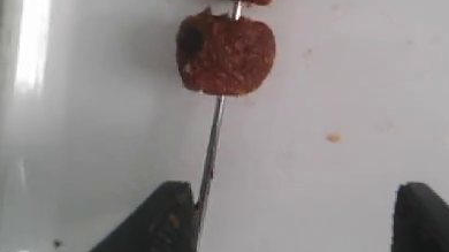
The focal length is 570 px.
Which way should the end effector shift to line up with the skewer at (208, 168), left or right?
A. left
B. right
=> A. left
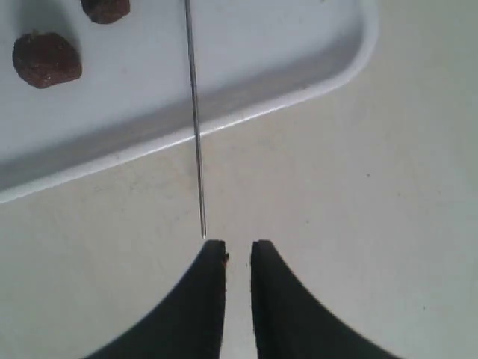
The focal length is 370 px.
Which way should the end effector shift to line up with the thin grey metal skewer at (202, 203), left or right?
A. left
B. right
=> A. left
